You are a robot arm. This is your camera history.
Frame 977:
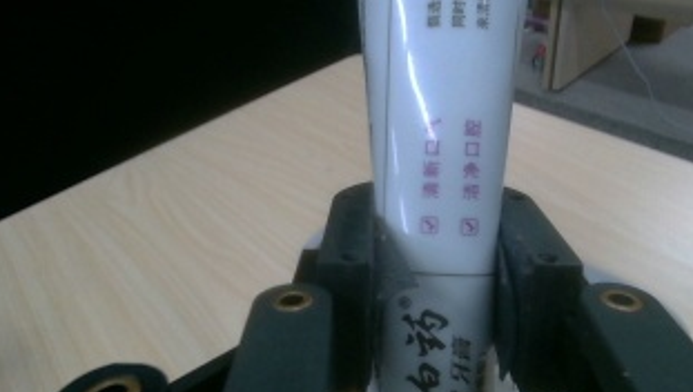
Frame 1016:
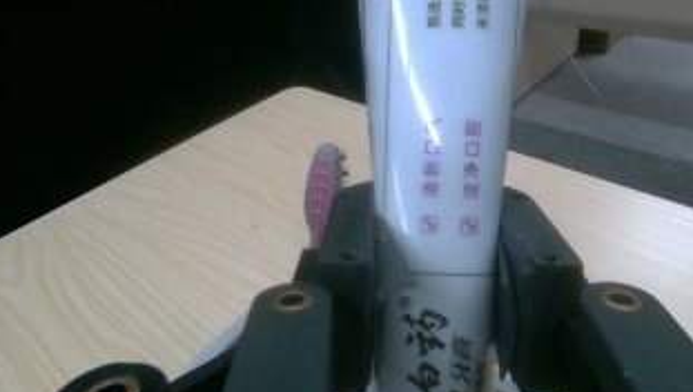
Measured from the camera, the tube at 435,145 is 7.2 centimeters away.
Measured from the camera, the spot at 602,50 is 192.3 centimeters away.
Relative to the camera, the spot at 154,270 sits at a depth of 38.7 centimeters.
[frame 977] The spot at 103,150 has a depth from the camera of 59.3 centimeters.
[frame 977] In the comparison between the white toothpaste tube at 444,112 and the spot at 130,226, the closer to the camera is the white toothpaste tube at 444,112.
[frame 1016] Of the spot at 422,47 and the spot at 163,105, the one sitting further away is the spot at 163,105.
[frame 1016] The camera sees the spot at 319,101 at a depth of 57.3 centimeters.
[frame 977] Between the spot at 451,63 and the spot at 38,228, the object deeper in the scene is the spot at 38,228.
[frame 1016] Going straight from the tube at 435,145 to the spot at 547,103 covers 179.4 centimeters.
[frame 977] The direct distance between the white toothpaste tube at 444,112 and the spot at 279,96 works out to 54.8 centimeters.
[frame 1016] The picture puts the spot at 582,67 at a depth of 185.2 centimeters.
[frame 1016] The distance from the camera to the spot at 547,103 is 168.7 centimeters.
